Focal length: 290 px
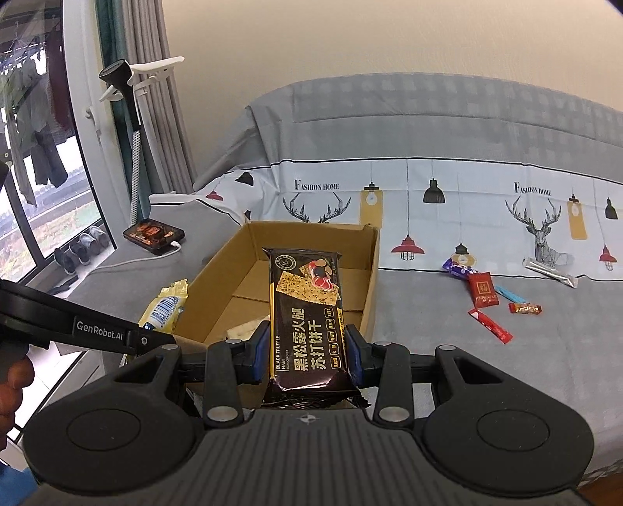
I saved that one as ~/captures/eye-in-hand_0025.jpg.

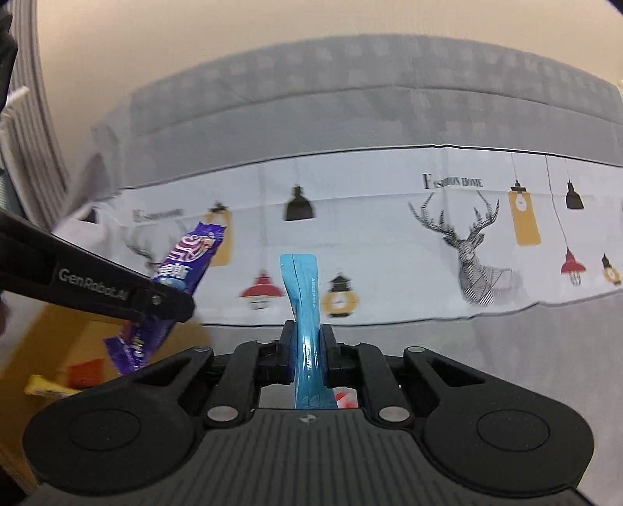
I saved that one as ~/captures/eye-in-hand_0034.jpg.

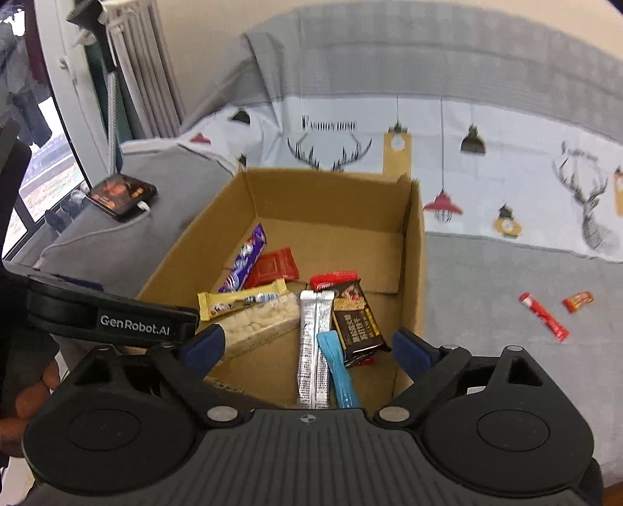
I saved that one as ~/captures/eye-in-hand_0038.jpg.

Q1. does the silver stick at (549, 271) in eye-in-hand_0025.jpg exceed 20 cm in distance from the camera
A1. Yes.

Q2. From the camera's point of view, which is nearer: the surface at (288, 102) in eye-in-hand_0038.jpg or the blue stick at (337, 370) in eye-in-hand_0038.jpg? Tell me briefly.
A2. Should be the blue stick at (337, 370) in eye-in-hand_0038.jpg.

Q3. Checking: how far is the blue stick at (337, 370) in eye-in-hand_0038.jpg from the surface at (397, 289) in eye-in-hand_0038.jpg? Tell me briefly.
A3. Roughly 14.6 cm.

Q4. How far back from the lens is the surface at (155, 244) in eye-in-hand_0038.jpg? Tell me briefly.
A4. Roughly 36.5 cm.

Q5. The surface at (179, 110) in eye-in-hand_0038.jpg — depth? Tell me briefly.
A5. About 92.7 cm from the camera.

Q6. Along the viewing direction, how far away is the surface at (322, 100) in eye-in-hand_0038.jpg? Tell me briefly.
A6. 58.7 cm.

